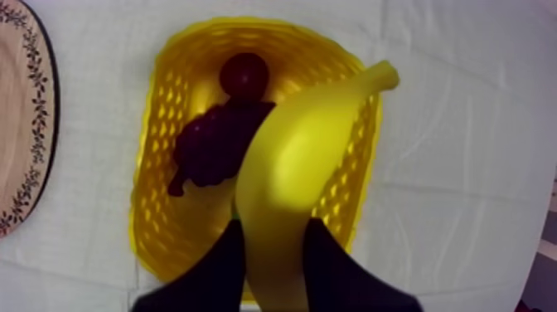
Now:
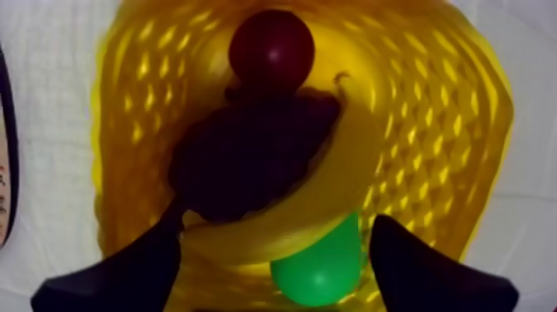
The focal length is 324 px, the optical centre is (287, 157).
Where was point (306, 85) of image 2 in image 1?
[263, 99]
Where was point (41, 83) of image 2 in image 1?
[85, 91]
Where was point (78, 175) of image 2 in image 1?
[104, 159]
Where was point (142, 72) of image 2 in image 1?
[169, 79]
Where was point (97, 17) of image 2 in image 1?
[130, 51]
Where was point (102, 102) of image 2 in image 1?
[154, 85]
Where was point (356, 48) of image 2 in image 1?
[294, 77]
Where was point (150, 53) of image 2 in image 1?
[174, 69]
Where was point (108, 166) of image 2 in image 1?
[151, 121]
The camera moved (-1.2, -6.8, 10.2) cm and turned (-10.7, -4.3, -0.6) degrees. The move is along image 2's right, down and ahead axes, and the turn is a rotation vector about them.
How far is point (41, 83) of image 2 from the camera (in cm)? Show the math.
Same point in image 1: (85, 91)
Lens distortion: too large to triangulate
Estimated depth ≈ 17.2 cm
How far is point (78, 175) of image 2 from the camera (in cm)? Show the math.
Same point in image 1: (104, 159)
Lens distortion: too large to triangulate
Estimated depth ≈ 19.9 cm
